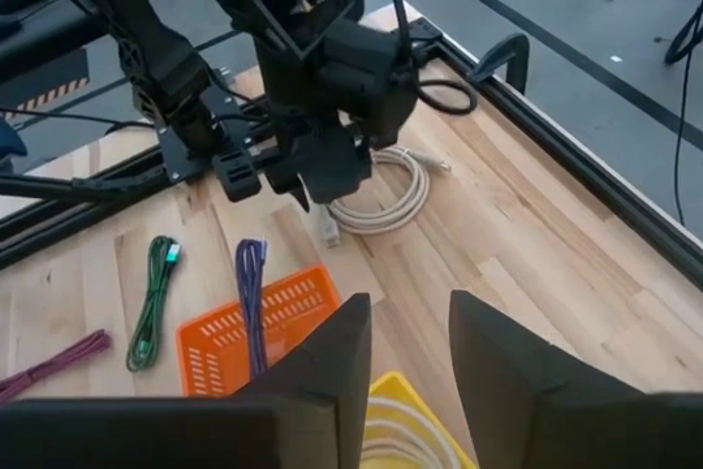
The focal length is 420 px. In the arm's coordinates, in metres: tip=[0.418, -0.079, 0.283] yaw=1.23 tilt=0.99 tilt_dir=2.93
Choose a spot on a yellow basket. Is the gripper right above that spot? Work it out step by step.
Yellow basket: at (396, 404)
Going straight down, the gripper lands at: (452, 454)
Offset right in the picture ≈ -0.039 m
Offset up in the picture ≈ 0.035 m
Picture right, in the arm's axes = (cos(yaw), sin(yaw)) = (cos(1.23), sin(1.23)) = (0.334, 0.942)
Picture up, in the arm's axes = (-sin(yaw), cos(yaw)) = (-0.942, 0.334)
Move = offset right × picture right + offset up × picture up = -0.039 × (0.334, 0.942) + 0.035 × (-0.942, 0.334) = (-0.046, -0.025) m
New position = tip + move = (0.418, -0.079) + (-0.046, -0.025) = (0.372, -0.104) m
Distance to move = √((-0.046)² + (-0.025)²) = 0.052 m
Lined up (within 0.02 m)? 0.052 ≥ 0.02, so no
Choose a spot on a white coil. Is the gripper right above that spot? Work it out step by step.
White coil: at (389, 197)
Going straight down, the gripper lands at: (452, 454)
Offset right in the picture ≈ -0.047 m
Offset up in the picture ≈ 0.287 m
Picture right, in the arm's axes = (cos(yaw), sin(yaw)) = (cos(1.23), sin(1.23)) = (0.334, 0.942)
Picture up, in the arm's axes = (-sin(yaw), cos(yaw)) = (-0.942, 0.334)
Move = offset right × picture right + offset up × picture up = -0.047 × (0.334, 0.942) + 0.287 × (-0.942, 0.334) = (-0.286, 0.052) m
New position = tip + move = (0.418, -0.079) + (-0.286, 0.052) = (0.132, -0.027) m
Distance to move = √((-0.286)² + 0.052²) = 0.291 m
Lined up (within 0.02 m)? 0.291 ≥ 0.02, so no
